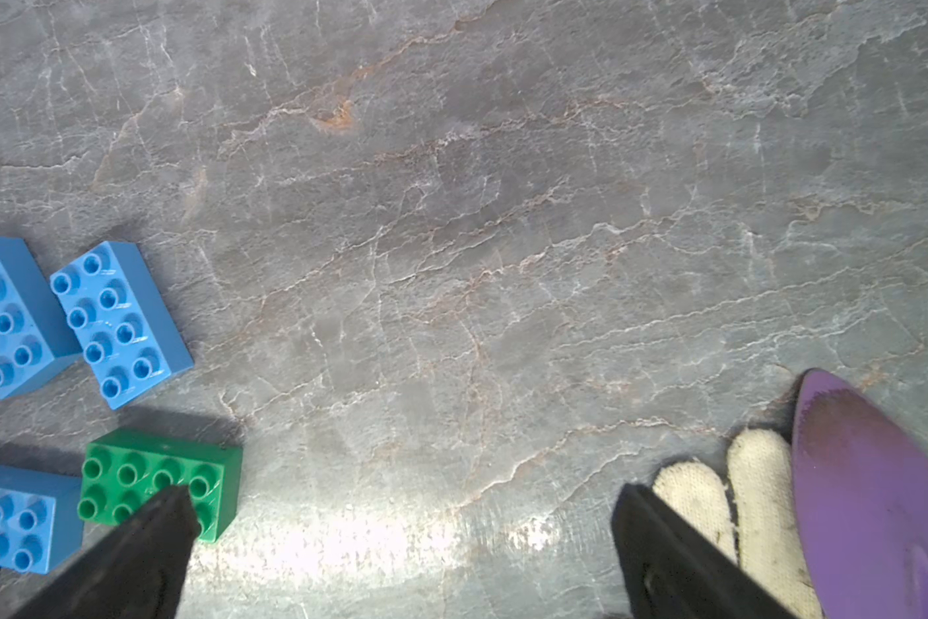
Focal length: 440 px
The blue square at (121, 324) is how far from the camera?
It's 19 cm away.

Work out how far the green brick is from the camera's viewpoint.
The green brick sits about 19 cm away.

How far is the blue square at (121, 324) located from the green brick at (134, 464)?
Somewhere around 6 cm.

